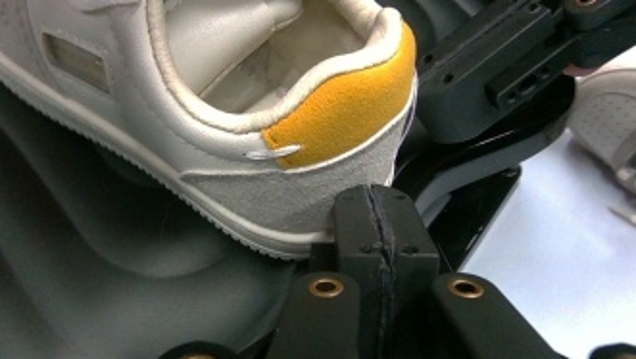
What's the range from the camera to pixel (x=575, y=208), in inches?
Estimated at 10.5 inches.
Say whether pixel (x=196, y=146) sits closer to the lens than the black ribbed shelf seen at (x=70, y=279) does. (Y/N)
Y
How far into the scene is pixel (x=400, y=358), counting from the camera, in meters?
The camera is 0.079 meters from pixel (x=400, y=358).
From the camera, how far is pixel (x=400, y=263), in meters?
It's roughly 0.076 meters from the lens.
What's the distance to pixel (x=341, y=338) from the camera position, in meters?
It's roughly 0.058 meters from the lens.
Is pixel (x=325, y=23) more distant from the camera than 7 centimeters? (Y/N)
Y
